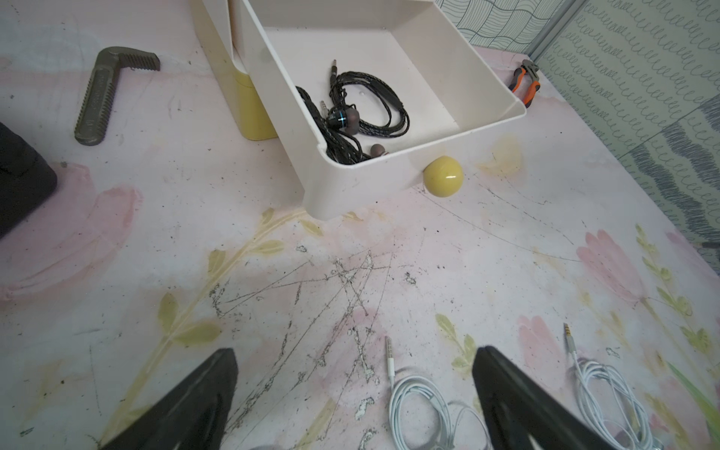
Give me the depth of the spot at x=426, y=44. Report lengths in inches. Approx. 10.7 in
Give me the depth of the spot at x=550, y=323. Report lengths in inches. Approx. 11.0 in
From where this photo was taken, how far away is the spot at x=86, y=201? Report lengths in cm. Approx. 20.3 cm
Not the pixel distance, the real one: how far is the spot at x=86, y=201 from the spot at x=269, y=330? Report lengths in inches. Approx. 7.0 in
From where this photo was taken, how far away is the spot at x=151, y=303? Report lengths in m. Approx. 0.184 m
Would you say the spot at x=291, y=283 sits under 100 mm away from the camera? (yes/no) No
